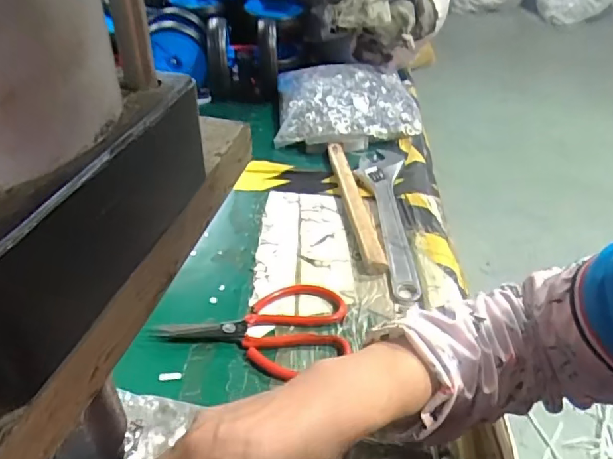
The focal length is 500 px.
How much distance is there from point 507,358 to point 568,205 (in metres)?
1.570

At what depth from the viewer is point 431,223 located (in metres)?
0.622

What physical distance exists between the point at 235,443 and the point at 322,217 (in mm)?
413

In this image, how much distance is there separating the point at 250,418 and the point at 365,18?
735 millimetres

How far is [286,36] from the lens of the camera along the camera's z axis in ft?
3.089

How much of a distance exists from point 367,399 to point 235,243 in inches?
13.39

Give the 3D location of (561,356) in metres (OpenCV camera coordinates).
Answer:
(0.173, 0.086, 0.342)

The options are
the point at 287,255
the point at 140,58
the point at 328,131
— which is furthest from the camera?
the point at 328,131

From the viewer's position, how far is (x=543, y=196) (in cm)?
188.9

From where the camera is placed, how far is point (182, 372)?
46.7cm

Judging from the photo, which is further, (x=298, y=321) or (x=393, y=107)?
(x=393, y=107)

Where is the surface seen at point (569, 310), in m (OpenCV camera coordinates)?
(0.174, 0.053, 0.333)

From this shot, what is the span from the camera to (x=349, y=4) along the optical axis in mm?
879

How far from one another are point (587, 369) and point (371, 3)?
70.6 centimetres

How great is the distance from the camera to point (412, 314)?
365 mm

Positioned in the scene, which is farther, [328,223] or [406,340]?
[328,223]

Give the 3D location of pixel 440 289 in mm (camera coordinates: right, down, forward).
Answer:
(140, 63, 526)

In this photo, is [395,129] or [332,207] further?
[395,129]

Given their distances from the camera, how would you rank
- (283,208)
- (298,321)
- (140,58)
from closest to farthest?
1. (140,58)
2. (298,321)
3. (283,208)

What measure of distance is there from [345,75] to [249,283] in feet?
1.528

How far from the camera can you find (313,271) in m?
0.580

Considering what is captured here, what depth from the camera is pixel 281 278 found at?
562 millimetres

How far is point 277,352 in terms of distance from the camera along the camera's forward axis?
1.582ft
